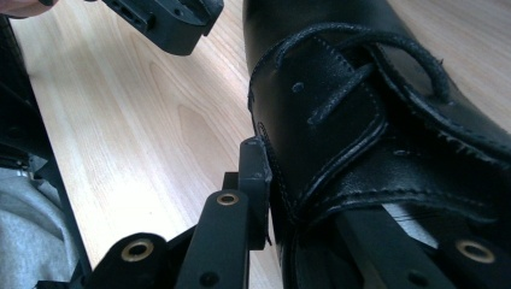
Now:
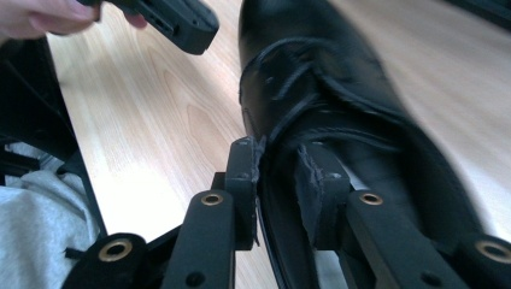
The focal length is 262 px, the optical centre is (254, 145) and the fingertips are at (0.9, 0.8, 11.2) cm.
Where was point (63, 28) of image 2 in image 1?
[14, 11]
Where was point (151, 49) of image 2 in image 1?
[134, 36]
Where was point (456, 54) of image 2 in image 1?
out of view
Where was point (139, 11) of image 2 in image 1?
out of view
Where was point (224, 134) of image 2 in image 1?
[224, 142]
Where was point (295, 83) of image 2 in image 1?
[345, 100]
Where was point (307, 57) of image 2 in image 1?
[358, 55]
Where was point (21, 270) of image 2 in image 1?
out of view
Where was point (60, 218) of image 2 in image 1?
[32, 241]
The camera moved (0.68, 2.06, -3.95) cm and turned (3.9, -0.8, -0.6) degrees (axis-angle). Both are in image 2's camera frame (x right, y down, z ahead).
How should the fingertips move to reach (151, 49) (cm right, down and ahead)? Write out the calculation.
Match in image 1: (134, 36)
Lens distortion: small
Without the rotation = (134, 36) rotated by (-3.9, 0.8, 0.6) degrees = (142, 56)
Shift in x = 142 - 151 = -9 px, too small to triangulate
Estimated depth ≈ 30.3 cm
Right of the camera = (x - centre x) × depth / focal length = (151 - 254) × 30.3 / 262 = -11.9 cm
Down from the camera = (y - centre y) × depth / focal length = (49 - 145) × 30.3 / 262 = -11.1 cm
Offset = (right, down, depth) - fingertips = (-11.9, -11.1, 30.3) - (0.9, 0.8, 11.2) = (-12.8, -11.9, 19.1) cm
Would closing now pinch that exact spot? no
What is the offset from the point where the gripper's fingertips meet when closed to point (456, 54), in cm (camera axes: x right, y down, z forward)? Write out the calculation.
Match in image 1: out of view, so can't triangulate
Estimated depth ≈ 19.0 cm
Right of the camera ≈ 14.8 cm
Down from the camera ≈ -6.6 cm
Offset = (right, down, depth) - fingertips = (14.8, -6.6, 19.0) - (0.9, 0.8, 11.2) = (13.9, -7.4, 7.8) cm
Would closing now pinch that exact spot? no
